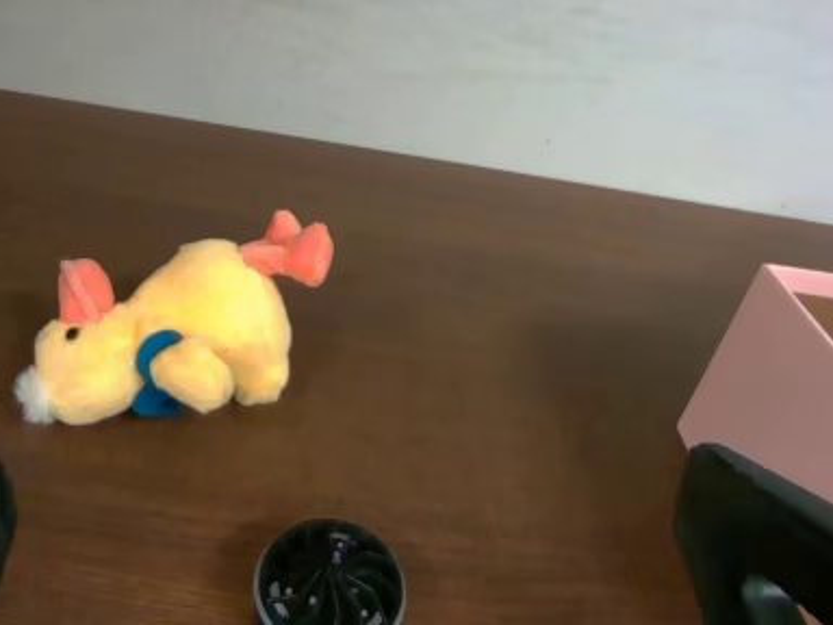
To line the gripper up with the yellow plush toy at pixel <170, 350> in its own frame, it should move 3.0 inches to the left and 4.1 inches down.
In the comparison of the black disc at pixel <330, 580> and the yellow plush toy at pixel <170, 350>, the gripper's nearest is the black disc.
